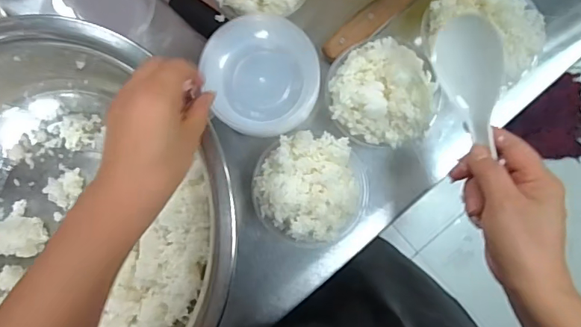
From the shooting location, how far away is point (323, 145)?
46.8cm

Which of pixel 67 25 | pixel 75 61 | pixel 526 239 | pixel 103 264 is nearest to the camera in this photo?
pixel 103 264

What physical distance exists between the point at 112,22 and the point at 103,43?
4.02 inches

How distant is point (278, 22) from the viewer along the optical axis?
447mm

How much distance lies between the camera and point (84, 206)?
30.5cm

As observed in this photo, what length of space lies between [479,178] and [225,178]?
0.204 m

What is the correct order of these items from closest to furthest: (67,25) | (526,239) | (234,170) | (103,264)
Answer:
(103,264) < (526,239) < (67,25) < (234,170)

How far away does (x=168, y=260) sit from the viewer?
46.8 centimetres

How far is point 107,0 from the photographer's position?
48.2 centimetres

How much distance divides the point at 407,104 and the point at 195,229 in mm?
245

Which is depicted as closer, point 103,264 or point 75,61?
point 103,264

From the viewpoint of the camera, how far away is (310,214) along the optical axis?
1.501 feet

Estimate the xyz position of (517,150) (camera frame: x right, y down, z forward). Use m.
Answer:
(0.174, -0.011, 0.371)

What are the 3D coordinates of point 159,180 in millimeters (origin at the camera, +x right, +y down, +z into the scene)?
(-93, 12, 319)

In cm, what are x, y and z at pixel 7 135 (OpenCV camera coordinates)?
(-32.8, -3.2, 50.3)

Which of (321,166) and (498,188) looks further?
(321,166)

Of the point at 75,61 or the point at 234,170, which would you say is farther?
the point at 234,170

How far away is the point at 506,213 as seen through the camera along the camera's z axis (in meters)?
0.351

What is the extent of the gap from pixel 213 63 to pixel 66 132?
0.638 ft

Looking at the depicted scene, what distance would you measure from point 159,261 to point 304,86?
0.762 feet

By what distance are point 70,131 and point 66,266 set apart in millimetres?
272

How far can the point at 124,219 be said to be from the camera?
0.998 ft

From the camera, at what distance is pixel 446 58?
394mm
